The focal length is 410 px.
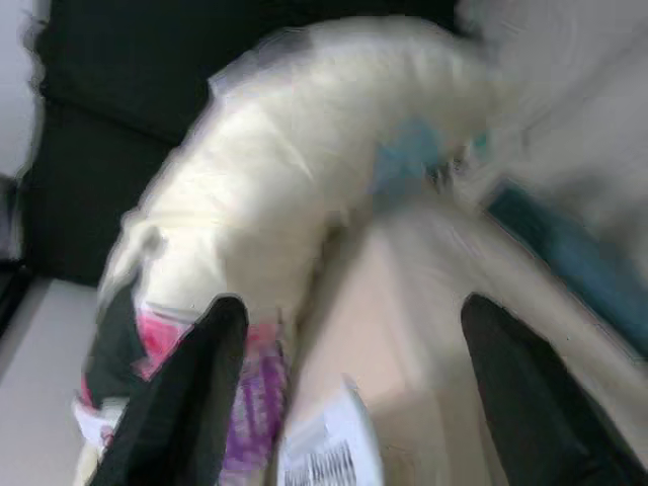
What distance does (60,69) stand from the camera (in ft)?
2.62

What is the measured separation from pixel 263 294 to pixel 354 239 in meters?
0.07

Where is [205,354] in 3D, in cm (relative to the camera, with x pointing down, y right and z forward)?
(2.2, -2.4, 8.0)

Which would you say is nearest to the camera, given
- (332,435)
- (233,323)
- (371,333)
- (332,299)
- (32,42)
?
(233,323)

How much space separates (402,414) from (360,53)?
0.20 metres

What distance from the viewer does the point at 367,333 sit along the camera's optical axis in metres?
0.22

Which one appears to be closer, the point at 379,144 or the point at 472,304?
the point at 472,304

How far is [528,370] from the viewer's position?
0.08 metres

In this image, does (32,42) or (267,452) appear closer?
(267,452)

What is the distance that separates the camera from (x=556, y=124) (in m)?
0.76

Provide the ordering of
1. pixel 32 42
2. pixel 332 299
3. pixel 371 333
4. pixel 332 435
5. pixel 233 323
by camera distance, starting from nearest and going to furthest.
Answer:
pixel 233 323 < pixel 332 435 < pixel 371 333 < pixel 332 299 < pixel 32 42

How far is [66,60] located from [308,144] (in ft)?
2.60

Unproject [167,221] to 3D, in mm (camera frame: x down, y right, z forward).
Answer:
(-12, -102, 265)

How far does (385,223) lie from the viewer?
274 millimetres

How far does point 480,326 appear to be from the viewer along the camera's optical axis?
10.1 cm

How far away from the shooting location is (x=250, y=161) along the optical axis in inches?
9.32

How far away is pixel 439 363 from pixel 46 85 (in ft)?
3.08

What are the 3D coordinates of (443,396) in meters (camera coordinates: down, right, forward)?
(0.059, 0.044, 0.157)

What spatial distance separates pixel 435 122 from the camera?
0.26 metres

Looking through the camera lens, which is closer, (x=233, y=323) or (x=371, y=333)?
(x=233, y=323)

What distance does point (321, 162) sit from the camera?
235 mm

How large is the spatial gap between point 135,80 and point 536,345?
0.90 m
